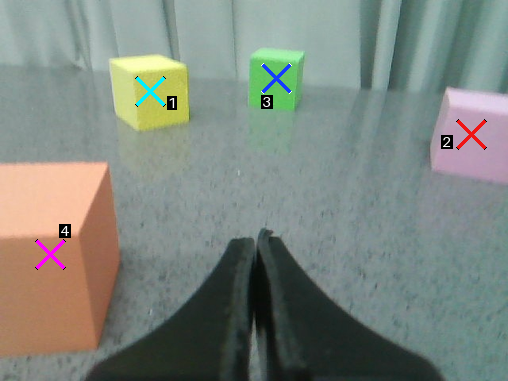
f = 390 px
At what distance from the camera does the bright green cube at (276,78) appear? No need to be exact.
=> Along the camera's viewing axis, the bright green cube at (276,78) is 48 centimetres out.
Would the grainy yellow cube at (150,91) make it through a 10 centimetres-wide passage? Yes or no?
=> Yes
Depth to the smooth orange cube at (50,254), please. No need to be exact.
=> From the viewpoint of this photo, the smooth orange cube at (50,254) is 15 centimetres away.
